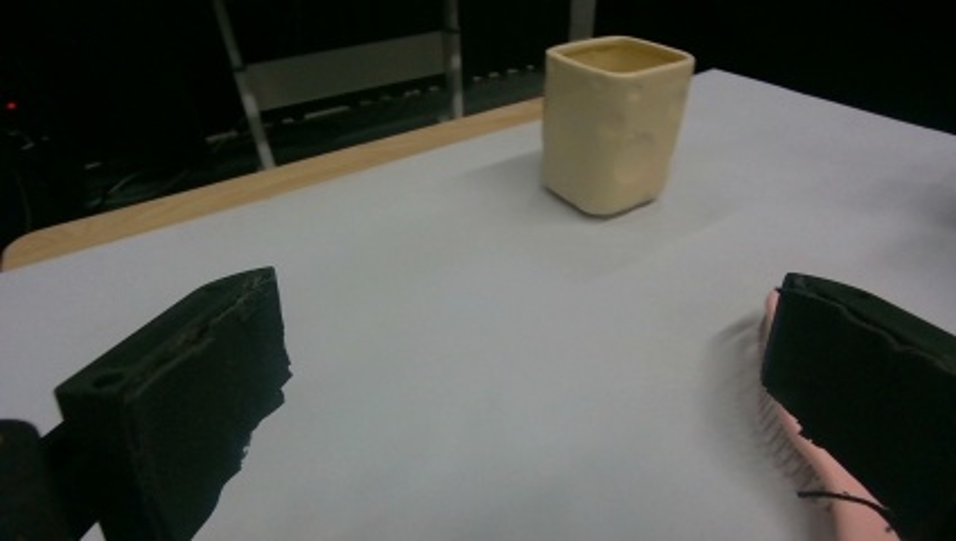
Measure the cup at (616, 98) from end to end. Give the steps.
True span ~ 13.9 cm
Edge pixels: (607, 215), (622, 36)
Span in the image = sqrt((622 - 607)**2 + (215 - 36)**2) = 180 px
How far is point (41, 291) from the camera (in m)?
0.32
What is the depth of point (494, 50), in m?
2.28
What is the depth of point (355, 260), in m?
0.34
